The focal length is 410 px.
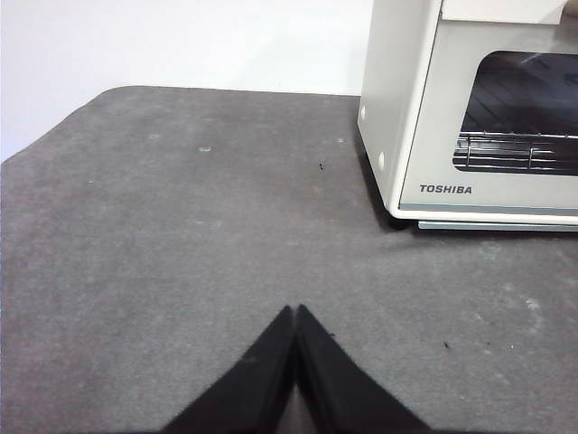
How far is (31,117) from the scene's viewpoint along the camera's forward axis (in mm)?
742

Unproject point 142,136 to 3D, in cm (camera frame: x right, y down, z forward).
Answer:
(-20.2, -10.6, 54.0)

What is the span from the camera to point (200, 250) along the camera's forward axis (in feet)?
1.130

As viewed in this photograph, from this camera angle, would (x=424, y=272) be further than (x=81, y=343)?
Yes

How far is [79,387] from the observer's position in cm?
23.6

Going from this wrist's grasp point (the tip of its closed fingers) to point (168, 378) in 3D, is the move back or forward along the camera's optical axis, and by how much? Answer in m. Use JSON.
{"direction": "forward", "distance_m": 0.120}

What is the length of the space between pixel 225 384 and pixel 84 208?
0.367 m

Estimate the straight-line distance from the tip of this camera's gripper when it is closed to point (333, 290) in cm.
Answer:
19.0

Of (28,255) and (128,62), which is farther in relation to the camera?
(128,62)

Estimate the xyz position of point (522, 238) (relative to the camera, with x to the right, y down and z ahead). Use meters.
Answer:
(0.206, 0.019, 0.375)

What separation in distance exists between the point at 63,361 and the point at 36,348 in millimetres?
23

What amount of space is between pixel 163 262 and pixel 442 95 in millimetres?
245

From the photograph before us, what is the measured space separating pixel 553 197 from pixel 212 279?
0.925 feet

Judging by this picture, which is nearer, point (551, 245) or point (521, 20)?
point (521, 20)

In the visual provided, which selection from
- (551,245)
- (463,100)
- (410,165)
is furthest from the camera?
(551,245)

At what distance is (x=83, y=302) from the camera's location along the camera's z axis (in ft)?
0.955

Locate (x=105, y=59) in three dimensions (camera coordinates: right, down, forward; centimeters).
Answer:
(-32.0, -26.6, 69.1)

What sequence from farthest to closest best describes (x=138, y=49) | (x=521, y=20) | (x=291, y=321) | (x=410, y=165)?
1. (x=138, y=49)
2. (x=410, y=165)
3. (x=521, y=20)
4. (x=291, y=321)

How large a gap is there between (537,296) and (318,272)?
16.7cm

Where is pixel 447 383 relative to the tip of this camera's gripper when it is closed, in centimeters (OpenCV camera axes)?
(9.0, 7.0, 12.4)

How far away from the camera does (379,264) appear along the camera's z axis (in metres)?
0.337

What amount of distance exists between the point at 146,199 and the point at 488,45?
0.322 meters

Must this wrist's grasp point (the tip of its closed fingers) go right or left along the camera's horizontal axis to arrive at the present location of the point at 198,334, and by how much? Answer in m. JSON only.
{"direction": "left", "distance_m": 0.065}

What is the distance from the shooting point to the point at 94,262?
1.075ft

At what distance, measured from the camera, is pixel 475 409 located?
9.20 inches

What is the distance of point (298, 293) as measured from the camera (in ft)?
1.003

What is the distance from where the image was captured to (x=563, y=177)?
1.070ft
